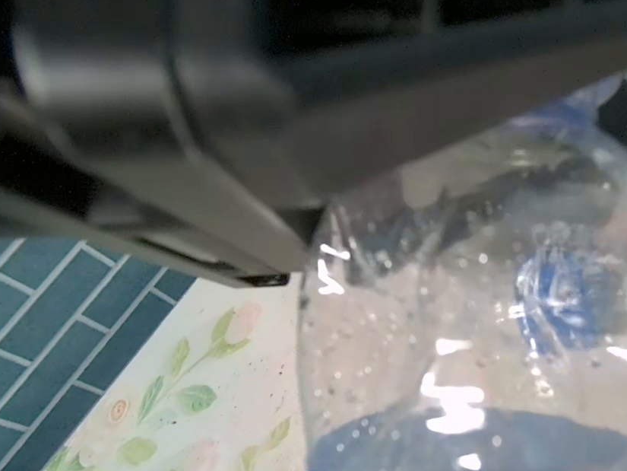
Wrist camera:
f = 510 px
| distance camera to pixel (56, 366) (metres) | 0.663 |
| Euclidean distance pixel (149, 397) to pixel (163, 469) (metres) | 0.088 |
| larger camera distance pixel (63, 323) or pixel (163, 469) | pixel (63, 323) |
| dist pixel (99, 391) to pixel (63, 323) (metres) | 0.093 |
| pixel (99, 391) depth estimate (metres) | 0.694 |
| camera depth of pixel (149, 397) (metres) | 0.584 |
